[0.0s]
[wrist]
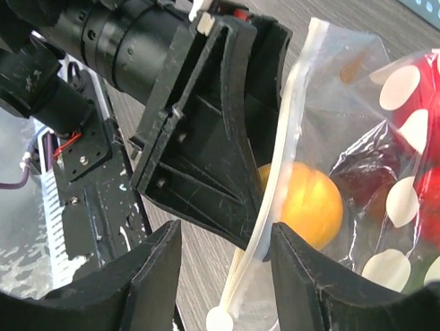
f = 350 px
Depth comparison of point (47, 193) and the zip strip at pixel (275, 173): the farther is point (47, 193).
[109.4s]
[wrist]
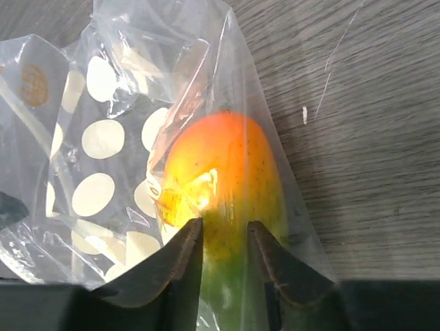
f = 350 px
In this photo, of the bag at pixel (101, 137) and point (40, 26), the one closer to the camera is the bag at pixel (101, 137).
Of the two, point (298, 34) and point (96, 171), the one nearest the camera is point (298, 34).
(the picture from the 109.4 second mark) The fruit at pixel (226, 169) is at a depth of 14.0 centimetres.
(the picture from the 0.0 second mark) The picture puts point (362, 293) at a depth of 7.0 centimetres.
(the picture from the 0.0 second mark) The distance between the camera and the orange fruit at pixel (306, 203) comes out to 18.7 centimetres.
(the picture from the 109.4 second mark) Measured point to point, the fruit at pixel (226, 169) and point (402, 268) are 9.0 centimetres apart.
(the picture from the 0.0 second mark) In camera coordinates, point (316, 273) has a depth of 8.5 centimetres.
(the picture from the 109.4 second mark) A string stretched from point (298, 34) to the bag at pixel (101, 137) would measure 14.9 centimetres.
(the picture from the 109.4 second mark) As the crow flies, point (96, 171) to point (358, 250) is 17.6 centimetres.
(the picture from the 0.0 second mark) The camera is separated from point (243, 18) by 18.6 centimetres.
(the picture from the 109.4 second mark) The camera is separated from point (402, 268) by 15.0 centimetres.
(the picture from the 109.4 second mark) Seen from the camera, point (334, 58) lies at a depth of 15.6 centimetres.
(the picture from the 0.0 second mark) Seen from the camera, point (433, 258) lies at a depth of 15.1 centimetres.
